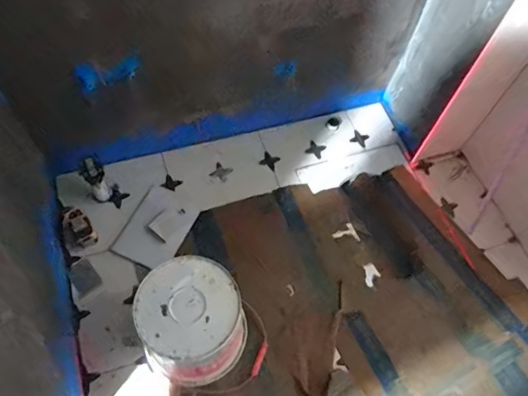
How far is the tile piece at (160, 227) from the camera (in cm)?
157.9
